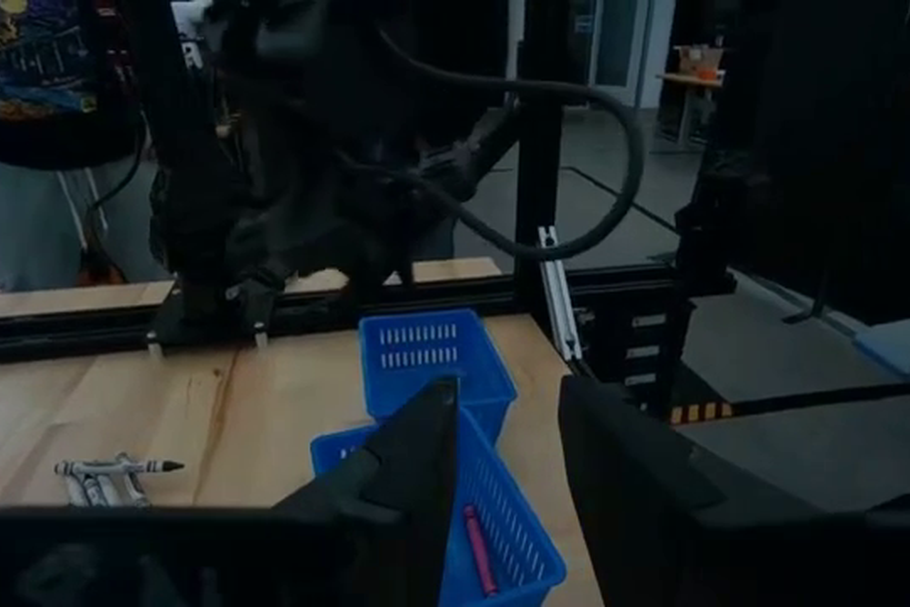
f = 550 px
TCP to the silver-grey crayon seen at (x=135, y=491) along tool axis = 22.4 cm
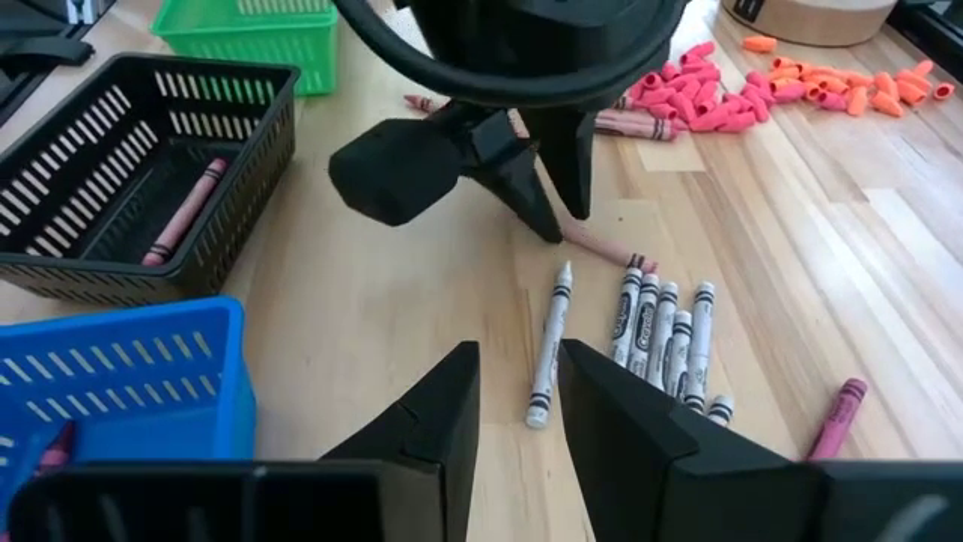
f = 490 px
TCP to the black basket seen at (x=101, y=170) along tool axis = 17.6 cm
